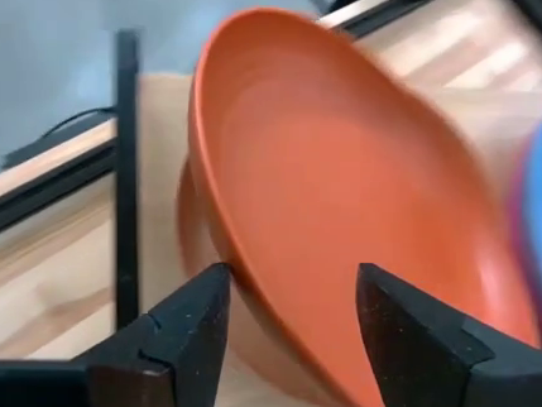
[request] What is the distance between the camera and the point at x=5, y=22?
[reply] From the lens, the point at x=5, y=22 is about 125.3 cm away.
[request] The point at x=439, y=177 and the point at x=14, y=124: which is further from the camera?
[reply] From the camera's viewpoint, the farther of the point at x=439, y=177 and the point at x=14, y=124 is the point at x=14, y=124.
[request] Now find how far the point at x=173, y=85 is from the point at x=14, y=124.
[reply] distance from the point at x=14, y=124 to the point at x=173, y=85 is roughly 116.9 cm
[request] How far into the scene is the point at x=432, y=67, counting from the camera?
[reply] From the viewpoint of this photo, the point at x=432, y=67 is 48.1 cm away.
[request] Estimate how far from the lens the point at x=173, y=85 is.
[reply] From the lens, the point at x=173, y=85 is about 23.2 cm away.
[request] Range to the point at x=73, y=161?
[reply] The z-distance from the camera to the point at x=73, y=161 is 33.5 cm.
